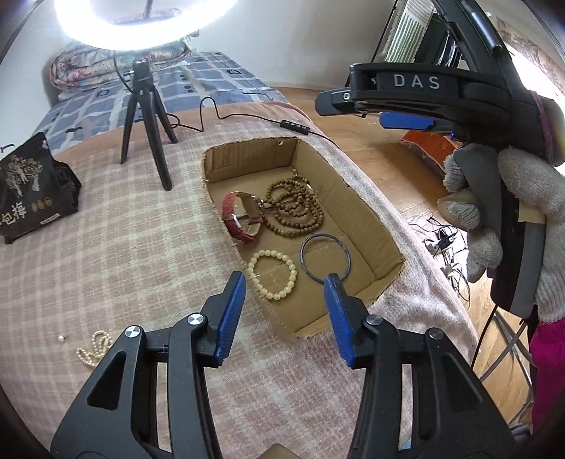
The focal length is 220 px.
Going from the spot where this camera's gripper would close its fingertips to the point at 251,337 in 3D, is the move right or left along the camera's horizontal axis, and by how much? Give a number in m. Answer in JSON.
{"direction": "left", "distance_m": 0.033}

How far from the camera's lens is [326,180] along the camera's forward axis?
1.043ft

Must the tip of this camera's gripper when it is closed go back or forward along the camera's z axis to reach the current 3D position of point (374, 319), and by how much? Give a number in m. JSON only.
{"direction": "back", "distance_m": 0.055}

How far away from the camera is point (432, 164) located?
1273mm

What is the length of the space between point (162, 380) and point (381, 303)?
280 millimetres

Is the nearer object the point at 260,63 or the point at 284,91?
the point at 260,63

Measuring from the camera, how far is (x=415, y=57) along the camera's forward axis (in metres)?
1.329

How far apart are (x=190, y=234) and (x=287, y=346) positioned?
178 millimetres

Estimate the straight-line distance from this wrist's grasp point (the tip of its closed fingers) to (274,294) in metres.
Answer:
0.108

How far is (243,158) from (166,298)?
22.4cm

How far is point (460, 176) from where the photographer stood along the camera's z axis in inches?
3.82

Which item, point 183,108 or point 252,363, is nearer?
point 252,363

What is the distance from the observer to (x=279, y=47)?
1.289 meters

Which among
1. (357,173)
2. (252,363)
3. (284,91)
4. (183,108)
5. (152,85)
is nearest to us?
(252,363)

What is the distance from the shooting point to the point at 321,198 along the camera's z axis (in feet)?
1.097

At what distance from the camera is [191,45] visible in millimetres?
1000

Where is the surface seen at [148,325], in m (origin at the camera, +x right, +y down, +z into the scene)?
(-0.144, 0.110, 0.181)

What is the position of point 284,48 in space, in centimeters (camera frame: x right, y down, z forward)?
(1.4, -136.7, 131.4)

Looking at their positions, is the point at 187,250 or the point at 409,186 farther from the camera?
the point at 409,186

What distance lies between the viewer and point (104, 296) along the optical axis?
181 mm

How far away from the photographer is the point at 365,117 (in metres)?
1.585

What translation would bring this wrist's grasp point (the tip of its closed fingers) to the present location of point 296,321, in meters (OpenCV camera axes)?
(0.015, 0.073, 0.090)

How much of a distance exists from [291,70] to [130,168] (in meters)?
1.726

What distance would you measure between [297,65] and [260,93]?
48.98 inches

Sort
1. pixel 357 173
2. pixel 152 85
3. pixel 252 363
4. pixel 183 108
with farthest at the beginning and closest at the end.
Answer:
pixel 183 108
pixel 357 173
pixel 152 85
pixel 252 363

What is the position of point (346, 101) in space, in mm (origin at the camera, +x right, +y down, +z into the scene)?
(40, -77, 118)

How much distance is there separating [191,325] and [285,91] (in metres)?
1.859
